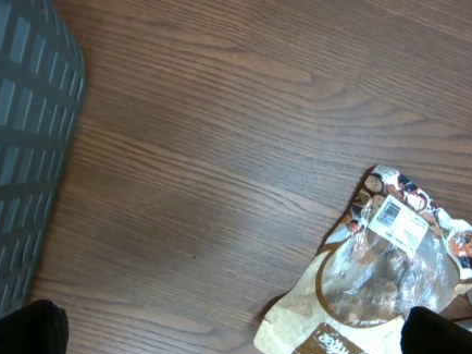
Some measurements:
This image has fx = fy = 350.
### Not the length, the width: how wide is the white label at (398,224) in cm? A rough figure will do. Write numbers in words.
Five centimetres.

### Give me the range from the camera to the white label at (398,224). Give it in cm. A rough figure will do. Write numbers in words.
Thirty-five centimetres.

